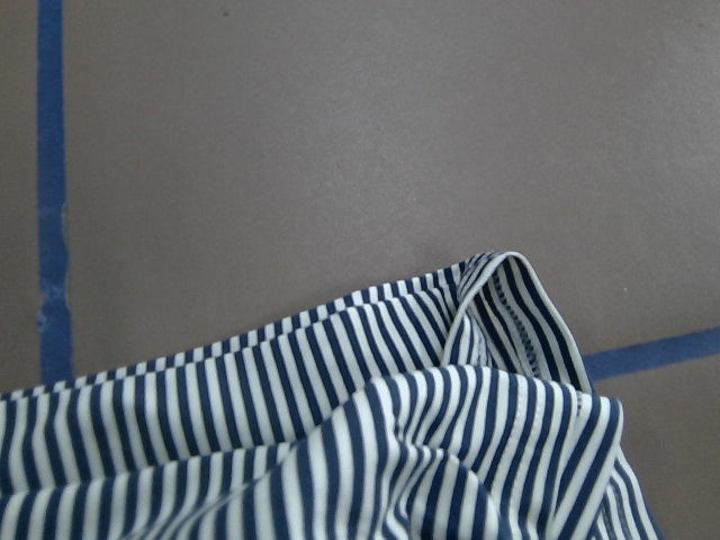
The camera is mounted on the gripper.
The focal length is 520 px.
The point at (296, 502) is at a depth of 14 centimeters.
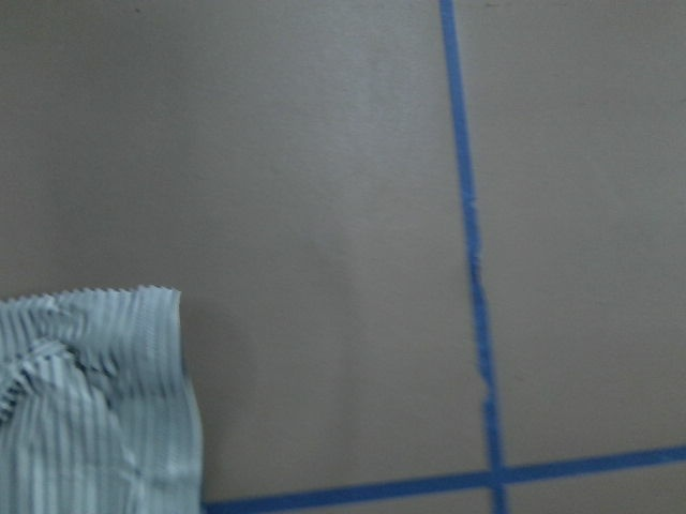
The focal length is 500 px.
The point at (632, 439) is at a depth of 31 centimeters.
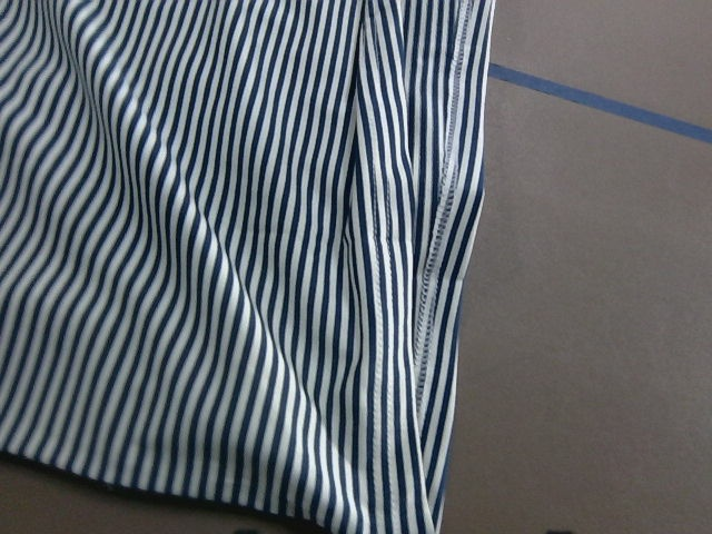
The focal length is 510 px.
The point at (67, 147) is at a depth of 24 centimeters.
